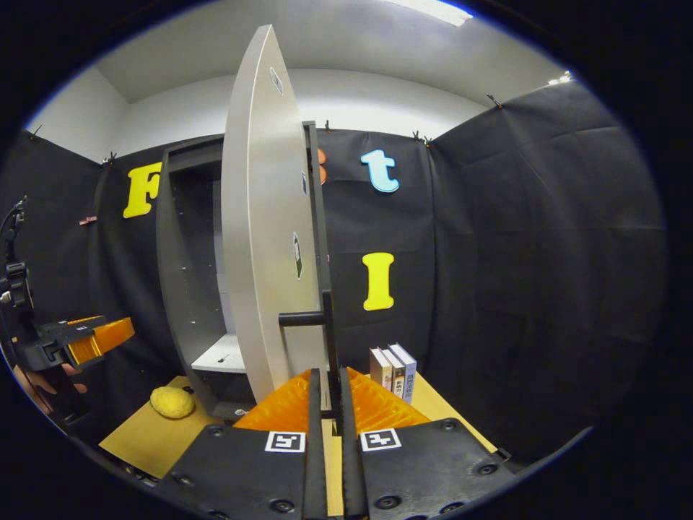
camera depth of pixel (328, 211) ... 1.095 m
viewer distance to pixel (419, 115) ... 1.326 m
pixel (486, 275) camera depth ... 0.937 m
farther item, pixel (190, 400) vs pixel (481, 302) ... Pixel (481, 302)
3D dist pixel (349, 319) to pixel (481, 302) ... 0.669 m
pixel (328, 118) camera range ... 1.090 m
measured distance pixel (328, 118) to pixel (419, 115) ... 0.739 m
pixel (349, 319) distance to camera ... 1.125 m
